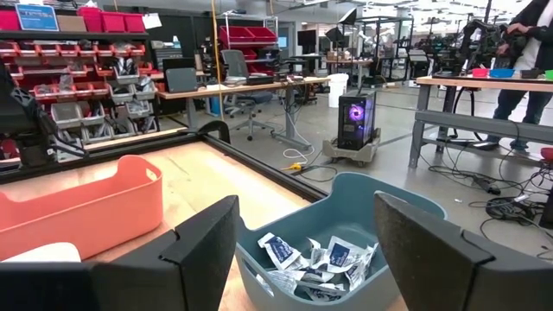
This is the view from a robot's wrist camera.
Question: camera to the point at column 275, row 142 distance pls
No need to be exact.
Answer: Around 3.54 m

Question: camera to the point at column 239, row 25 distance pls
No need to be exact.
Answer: Around 4.96 m

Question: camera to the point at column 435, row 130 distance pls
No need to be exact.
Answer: Around 3.11 m

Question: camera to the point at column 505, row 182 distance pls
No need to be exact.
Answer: Around 2.31 m

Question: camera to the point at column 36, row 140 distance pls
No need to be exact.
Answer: Around 0.57 m

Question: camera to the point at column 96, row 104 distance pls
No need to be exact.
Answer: Around 2.16 m

